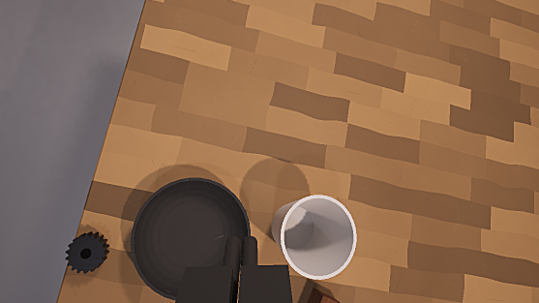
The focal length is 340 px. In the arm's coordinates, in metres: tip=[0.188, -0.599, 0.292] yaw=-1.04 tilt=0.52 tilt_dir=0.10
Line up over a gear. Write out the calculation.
Gear: at (80, 255)
Spot straight below the gripper: (205, 209)
Offset right in the picture ~ -0.117 m
Offset up in the picture ~ -0.036 m
Picture right, in the arm's axes = (cos(yaw), sin(yaw)) = (cos(-1.04), sin(-1.04)) = (0.506, -0.862)
Picture up, in the arm's axes = (-sin(yaw), cos(yaw)) = (0.862, 0.506)
Move = offset right * picture right + offset up * picture up = -0.117 * (0.506, -0.862) + (-0.036) * (0.862, 0.506) = (-0.090, 0.083) m
Goal = tip + move = (0.188, -0.599) + (-0.090, 0.083) = (0.098, -0.516) m
Length of the move = sqrt((-0.090)**2 + 0.083**2) = 0.122 m
Lined up before moving (within 0.02 m)? 0.122 >= 0.02, so no
